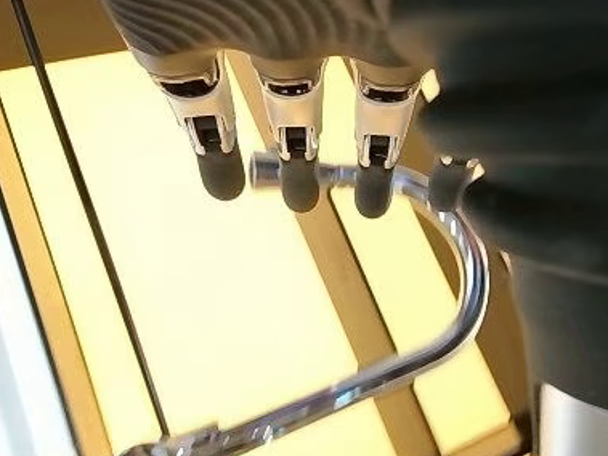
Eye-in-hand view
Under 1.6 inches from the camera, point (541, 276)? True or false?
false
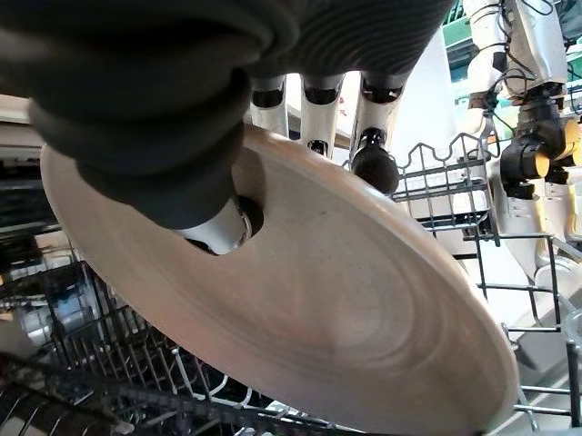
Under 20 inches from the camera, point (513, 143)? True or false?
false
